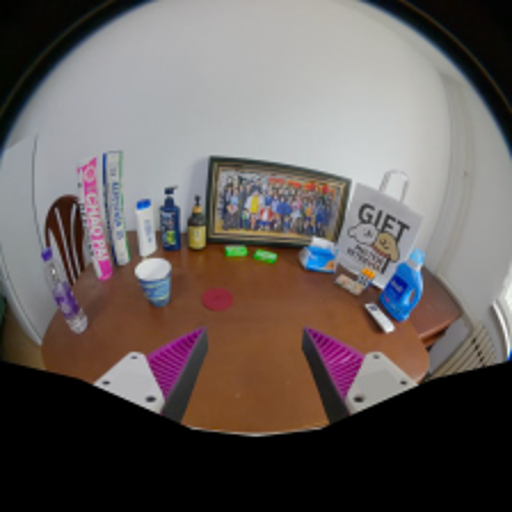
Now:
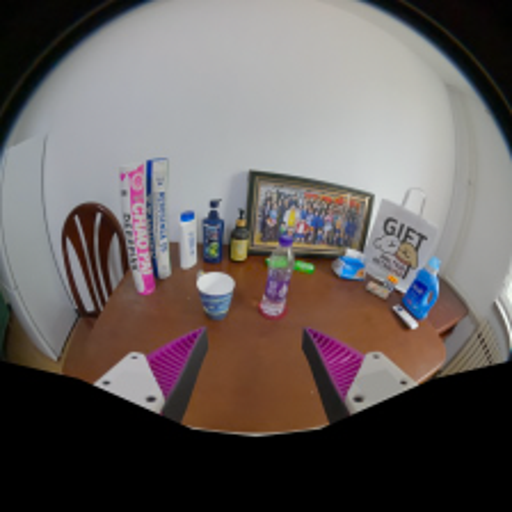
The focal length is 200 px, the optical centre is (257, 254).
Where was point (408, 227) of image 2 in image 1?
[386, 214]
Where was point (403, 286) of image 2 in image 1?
[381, 282]
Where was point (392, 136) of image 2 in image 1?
[373, 118]
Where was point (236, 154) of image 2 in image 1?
[197, 141]
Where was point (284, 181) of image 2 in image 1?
[245, 166]
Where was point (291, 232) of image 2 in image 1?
[254, 219]
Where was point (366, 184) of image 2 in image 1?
[342, 168]
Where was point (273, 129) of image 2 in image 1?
[235, 113]
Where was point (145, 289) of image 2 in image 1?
[102, 274]
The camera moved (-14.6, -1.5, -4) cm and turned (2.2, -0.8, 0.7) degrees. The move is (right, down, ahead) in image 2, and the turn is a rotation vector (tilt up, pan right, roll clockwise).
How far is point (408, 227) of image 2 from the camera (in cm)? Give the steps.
Same point in image 1: (386, 214)
Lens distortion: too large to triangulate
Estimated depth ~ 64.8 cm
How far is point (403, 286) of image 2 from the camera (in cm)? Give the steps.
Same point in image 1: (381, 282)
Lens distortion: too large to triangulate
Estimated depth ~ 69.8 cm
